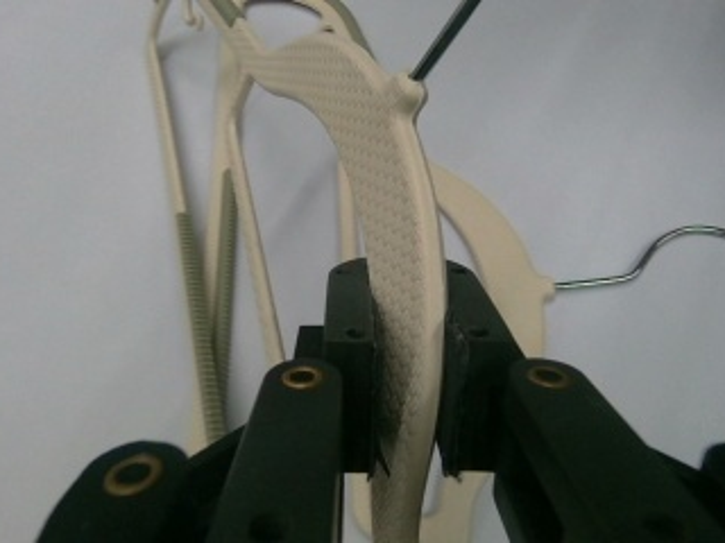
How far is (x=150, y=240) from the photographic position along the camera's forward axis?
21.0cm

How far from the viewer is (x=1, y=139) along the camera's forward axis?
0.252 m

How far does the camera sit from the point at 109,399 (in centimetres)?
18.0

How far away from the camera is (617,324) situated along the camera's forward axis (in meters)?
0.170

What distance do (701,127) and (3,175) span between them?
0.319 m

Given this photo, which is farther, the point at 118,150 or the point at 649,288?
the point at 118,150

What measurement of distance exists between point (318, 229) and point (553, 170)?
0.098m

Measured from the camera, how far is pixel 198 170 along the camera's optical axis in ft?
0.736

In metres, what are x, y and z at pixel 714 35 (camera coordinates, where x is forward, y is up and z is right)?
(0.220, 0.105, 0.155)

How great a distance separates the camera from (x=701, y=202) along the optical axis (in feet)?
0.610

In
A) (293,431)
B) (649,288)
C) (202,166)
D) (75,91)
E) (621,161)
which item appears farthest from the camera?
(75,91)

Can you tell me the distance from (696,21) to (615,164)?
9.1 centimetres

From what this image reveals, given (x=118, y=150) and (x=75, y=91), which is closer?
(x=118, y=150)

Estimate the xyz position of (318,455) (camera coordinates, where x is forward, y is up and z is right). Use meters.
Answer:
(0.057, -0.022, -0.005)

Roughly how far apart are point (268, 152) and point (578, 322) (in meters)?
0.148

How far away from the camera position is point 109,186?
227 millimetres

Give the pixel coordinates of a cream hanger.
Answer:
[388, 170]

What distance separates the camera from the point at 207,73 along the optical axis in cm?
25.3
